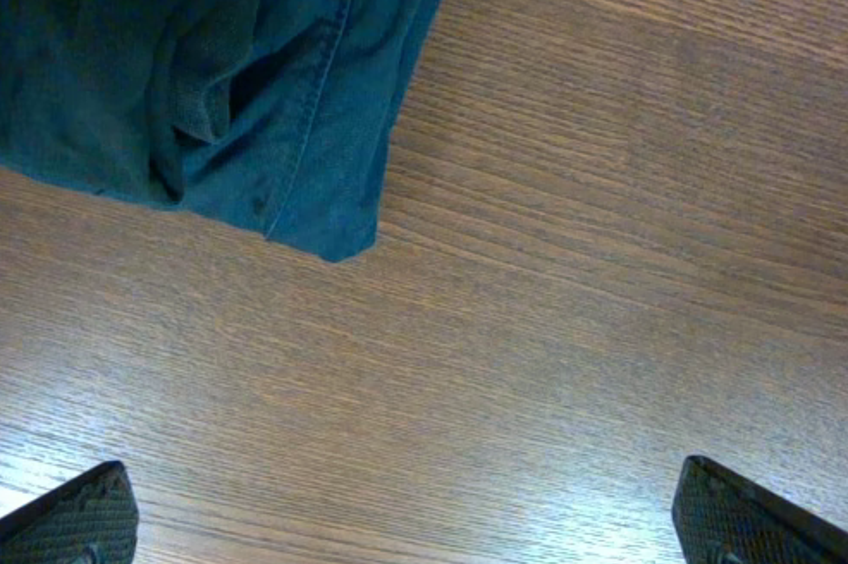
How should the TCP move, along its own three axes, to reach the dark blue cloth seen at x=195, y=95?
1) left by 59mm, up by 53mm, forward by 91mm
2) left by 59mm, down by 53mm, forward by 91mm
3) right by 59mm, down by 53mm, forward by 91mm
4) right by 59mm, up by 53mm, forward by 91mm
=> 1
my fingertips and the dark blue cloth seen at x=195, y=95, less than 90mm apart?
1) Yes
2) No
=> 2
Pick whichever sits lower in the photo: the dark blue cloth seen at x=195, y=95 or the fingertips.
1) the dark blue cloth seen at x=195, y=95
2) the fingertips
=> 2
